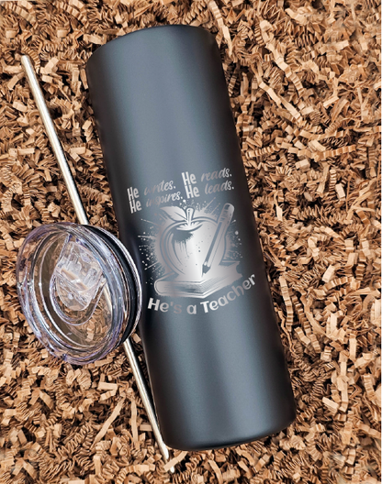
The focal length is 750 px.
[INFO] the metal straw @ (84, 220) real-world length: 0.234 m
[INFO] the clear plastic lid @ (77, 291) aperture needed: 0.068 m
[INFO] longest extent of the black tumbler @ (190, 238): 0.194 m
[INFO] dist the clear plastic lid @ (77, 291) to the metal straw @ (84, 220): 0.052 m
